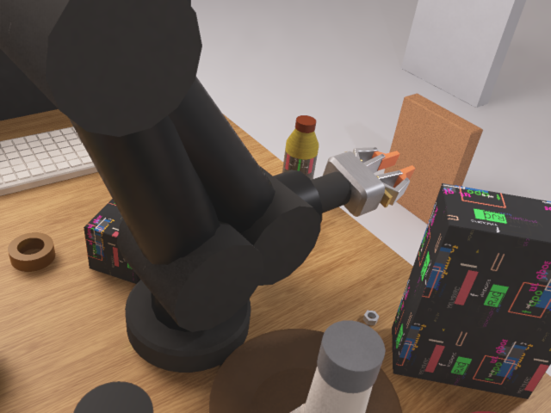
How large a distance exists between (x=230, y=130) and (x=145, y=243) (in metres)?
0.129

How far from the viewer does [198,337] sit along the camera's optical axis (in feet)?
1.928

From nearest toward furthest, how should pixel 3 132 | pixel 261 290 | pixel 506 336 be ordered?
pixel 506 336, pixel 261 290, pixel 3 132

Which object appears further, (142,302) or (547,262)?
(142,302)

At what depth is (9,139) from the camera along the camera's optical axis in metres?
0.886

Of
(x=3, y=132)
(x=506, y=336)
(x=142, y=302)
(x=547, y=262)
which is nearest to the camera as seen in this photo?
(x=547, y=262)

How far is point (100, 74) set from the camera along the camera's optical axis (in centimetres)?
34.1

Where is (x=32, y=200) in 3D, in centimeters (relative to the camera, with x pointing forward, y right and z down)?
(79.5, -34.9, -0.9)

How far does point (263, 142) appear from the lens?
7.525ft

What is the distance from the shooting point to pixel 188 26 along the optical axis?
0.363 m

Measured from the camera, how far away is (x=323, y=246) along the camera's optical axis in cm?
78.0

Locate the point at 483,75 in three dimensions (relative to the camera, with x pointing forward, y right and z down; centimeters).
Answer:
(268.4, 100.7, -63.6)

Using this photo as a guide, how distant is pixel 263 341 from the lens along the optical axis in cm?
61.4

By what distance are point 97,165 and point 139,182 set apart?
36 mm

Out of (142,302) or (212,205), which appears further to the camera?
(142,302)

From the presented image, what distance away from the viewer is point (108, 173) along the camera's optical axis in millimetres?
438

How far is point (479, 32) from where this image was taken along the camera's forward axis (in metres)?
2.631

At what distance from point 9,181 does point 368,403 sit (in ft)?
1.907

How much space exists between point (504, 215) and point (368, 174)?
0.223 metres

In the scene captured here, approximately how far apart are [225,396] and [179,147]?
26.6cm

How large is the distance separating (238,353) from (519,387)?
0.306 metres

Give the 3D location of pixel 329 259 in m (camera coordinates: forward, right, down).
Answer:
(0.760, 0.074, 0.073)

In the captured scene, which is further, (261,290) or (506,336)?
(261,290)
